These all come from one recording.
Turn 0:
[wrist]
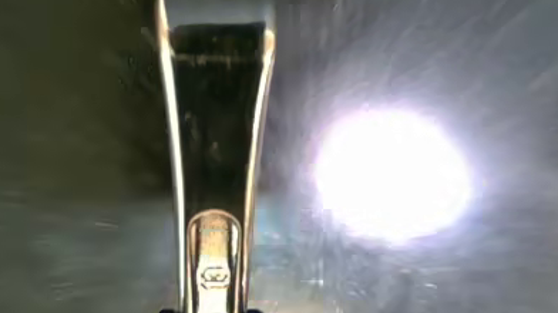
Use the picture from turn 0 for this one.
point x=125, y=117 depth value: 0.11 m
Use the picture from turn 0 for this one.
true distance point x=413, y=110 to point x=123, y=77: 0.07 m
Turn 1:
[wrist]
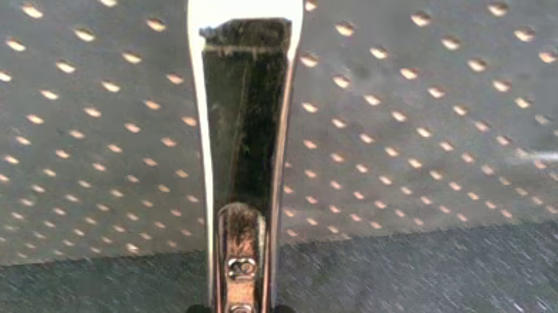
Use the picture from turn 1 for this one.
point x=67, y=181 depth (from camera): 0.23 m
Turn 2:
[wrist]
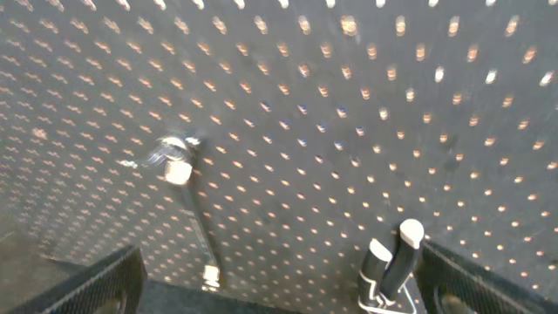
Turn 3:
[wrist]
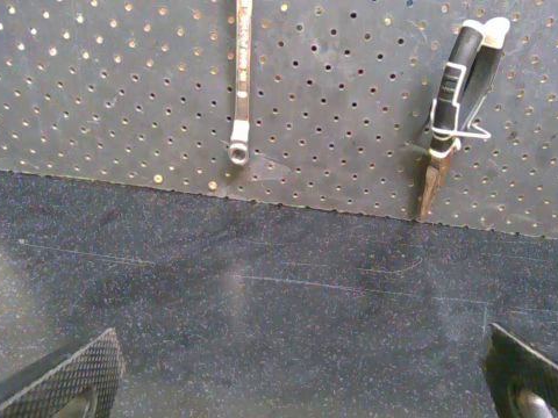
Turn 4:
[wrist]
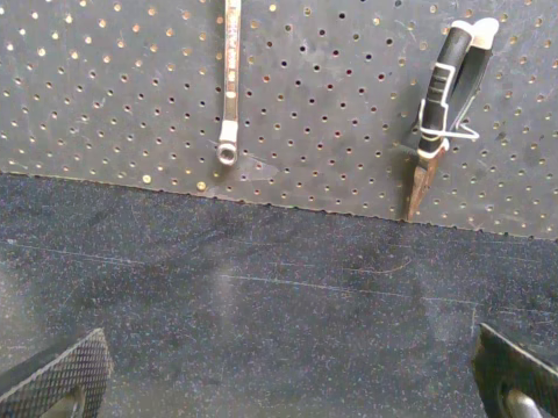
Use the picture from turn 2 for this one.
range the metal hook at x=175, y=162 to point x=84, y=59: 0.10 m
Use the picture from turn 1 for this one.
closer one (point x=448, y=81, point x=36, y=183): Point x=448, y=81
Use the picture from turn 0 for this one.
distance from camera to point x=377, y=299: 0.13 m
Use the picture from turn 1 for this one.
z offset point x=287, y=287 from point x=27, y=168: 0.07 m
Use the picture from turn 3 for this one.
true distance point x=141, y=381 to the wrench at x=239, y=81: 0.22 m
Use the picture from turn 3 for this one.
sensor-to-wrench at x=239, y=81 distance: 0.30 m
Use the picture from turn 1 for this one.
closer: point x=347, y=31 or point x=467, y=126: Point x=347, y=31
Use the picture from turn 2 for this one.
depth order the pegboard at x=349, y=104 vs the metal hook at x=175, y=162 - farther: The metal hook
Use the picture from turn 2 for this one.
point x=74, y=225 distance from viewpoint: 0.34 m
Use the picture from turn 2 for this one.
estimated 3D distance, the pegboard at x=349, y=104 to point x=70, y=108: 0.23 m
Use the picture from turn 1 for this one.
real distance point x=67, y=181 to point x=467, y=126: 0.19 m
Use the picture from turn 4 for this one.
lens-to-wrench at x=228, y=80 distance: 0.29 m
